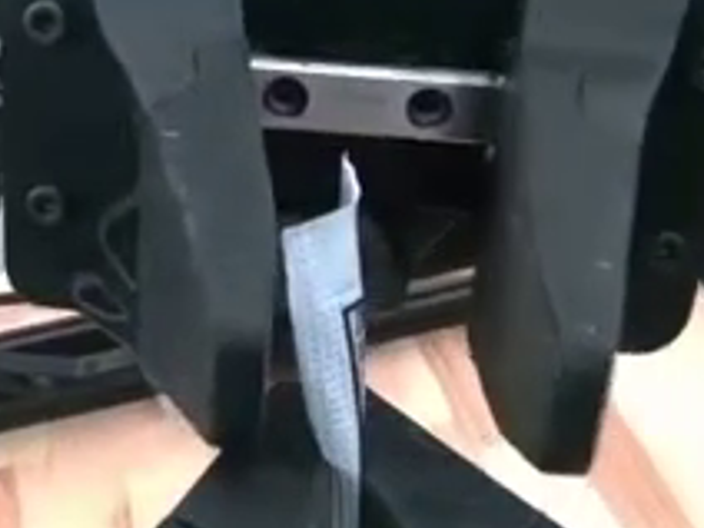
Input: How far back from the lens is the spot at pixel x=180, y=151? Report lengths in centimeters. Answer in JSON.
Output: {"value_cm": 10.3}
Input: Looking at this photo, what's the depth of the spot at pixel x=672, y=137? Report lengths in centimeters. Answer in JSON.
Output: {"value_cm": 14.6}
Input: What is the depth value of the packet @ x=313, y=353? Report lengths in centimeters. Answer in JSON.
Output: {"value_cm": 9.7}
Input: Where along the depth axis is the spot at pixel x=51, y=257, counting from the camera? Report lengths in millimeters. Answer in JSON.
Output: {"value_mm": 146}
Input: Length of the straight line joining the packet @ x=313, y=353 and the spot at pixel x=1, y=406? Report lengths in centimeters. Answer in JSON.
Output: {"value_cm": 54.5}
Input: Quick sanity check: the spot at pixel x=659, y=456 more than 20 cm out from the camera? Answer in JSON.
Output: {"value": true}
